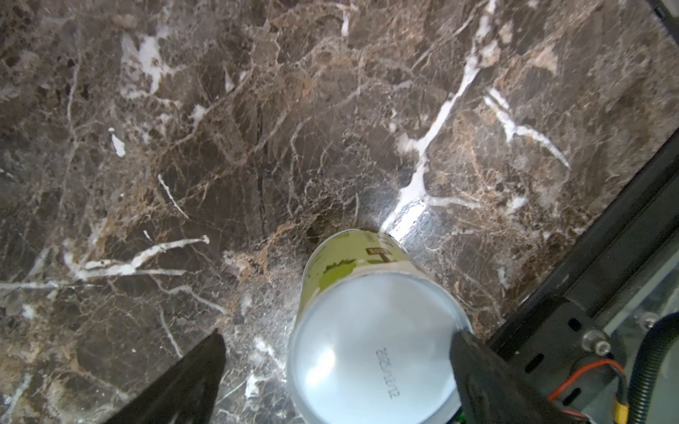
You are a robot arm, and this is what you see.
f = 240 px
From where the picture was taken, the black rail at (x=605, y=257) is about 15.7 centimeters away.
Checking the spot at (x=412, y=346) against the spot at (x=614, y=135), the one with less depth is the spot at (x=412, y=346).
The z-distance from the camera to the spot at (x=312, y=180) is 14.1 centimeters.
